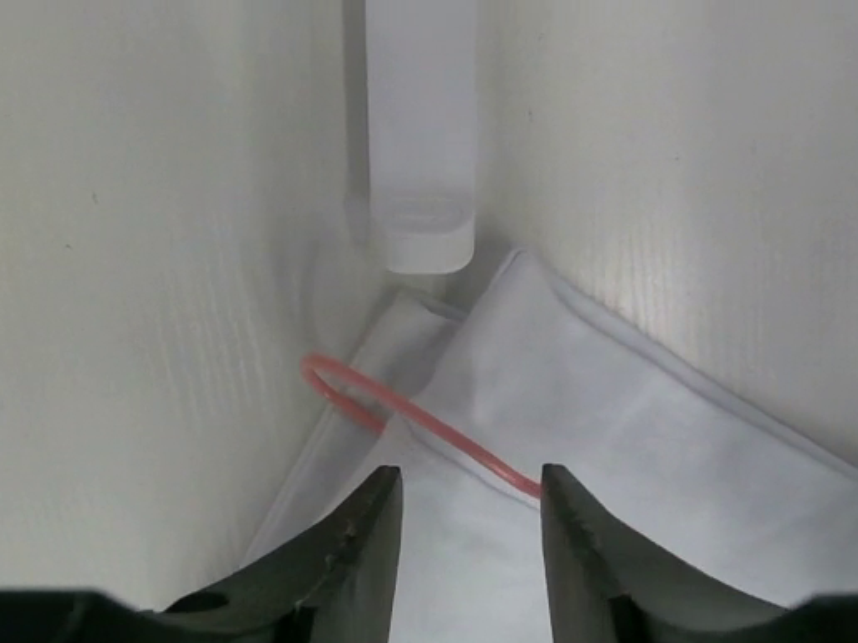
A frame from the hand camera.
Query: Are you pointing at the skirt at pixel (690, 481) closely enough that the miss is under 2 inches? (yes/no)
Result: No.
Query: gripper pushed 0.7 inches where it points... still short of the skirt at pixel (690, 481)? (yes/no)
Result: Yes.
